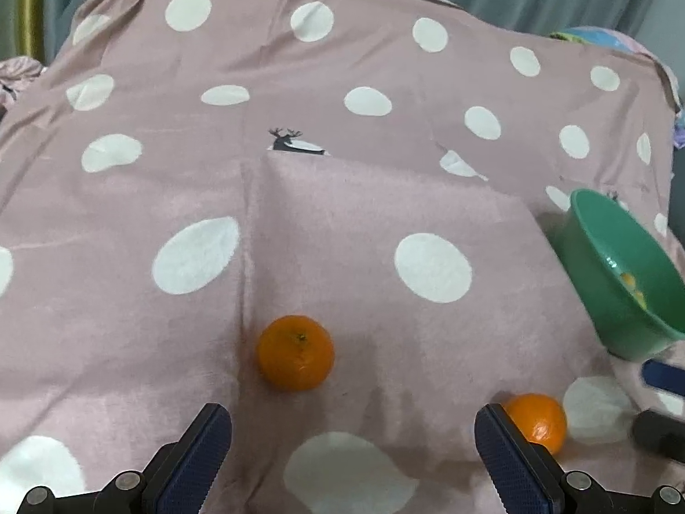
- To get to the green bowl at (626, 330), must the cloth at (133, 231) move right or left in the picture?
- right
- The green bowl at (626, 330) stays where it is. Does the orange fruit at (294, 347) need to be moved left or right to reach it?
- right
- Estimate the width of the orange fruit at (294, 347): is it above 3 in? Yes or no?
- no
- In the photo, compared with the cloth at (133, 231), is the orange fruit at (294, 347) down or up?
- down
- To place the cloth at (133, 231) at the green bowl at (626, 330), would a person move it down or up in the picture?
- down
